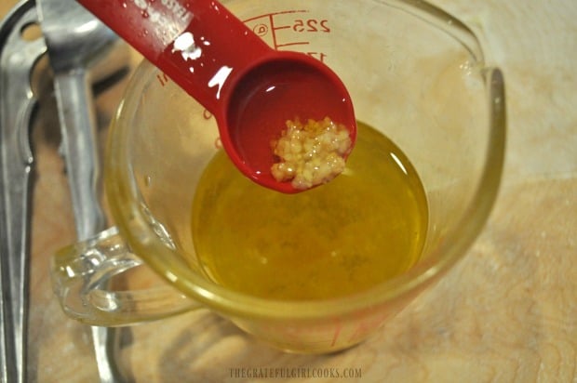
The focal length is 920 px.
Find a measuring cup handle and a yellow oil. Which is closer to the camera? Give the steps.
Measuring cup handle: at (95, 275), depth ≈ 22.6 cm
Yellow oil: at (313, 227), depth ≈ 26.1 cm
Comparison: 22.6 < 26.1
Closer: measuring cup handle
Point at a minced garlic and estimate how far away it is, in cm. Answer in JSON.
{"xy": [311, 152], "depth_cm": 24.5}
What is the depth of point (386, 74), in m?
0.264
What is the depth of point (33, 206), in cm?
28.3
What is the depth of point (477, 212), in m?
0.209
